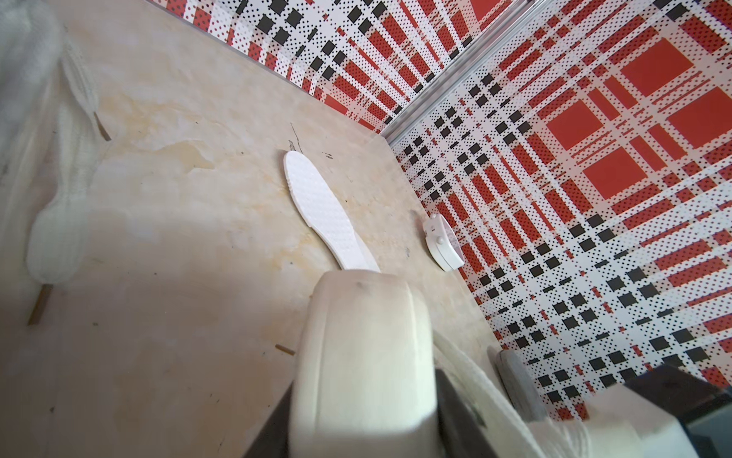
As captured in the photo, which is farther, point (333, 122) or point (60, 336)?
point (333, 122)

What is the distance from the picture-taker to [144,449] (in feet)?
0.433

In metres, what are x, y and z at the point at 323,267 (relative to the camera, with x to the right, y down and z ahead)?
(-0.044, 0.037, 0.291)

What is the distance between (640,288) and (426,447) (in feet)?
2.107

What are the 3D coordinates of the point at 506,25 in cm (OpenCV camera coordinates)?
(30.3, -41.2, 59.7)

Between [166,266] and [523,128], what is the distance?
0.669 metres

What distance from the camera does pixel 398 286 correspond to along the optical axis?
0.088m

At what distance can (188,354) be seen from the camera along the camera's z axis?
0.538ft

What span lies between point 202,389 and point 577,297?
25.12 inches

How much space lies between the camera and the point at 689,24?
46.6 centimetres

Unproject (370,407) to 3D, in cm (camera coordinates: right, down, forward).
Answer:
(0.1, 4.0, 6.6)

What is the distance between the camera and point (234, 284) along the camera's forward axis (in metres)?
0.207

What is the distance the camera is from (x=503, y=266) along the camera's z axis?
61.9 cm

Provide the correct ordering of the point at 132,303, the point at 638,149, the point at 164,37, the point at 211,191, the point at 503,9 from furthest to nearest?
the point at 503,9 → the point at 638,149 → the point at 164,37 → the point at 211,191 → the point at 132,303

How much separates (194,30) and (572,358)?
797mm

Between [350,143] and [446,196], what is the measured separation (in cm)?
29.6

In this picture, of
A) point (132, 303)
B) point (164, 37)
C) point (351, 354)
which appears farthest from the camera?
point (164, 37)

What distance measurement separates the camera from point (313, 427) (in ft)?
0.212

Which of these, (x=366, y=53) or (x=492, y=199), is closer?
(x=366, y=53)

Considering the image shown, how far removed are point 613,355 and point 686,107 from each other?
0.424m

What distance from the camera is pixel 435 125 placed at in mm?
708

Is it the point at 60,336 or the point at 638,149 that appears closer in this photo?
the point at 60,336

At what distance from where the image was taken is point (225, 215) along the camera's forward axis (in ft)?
0.765
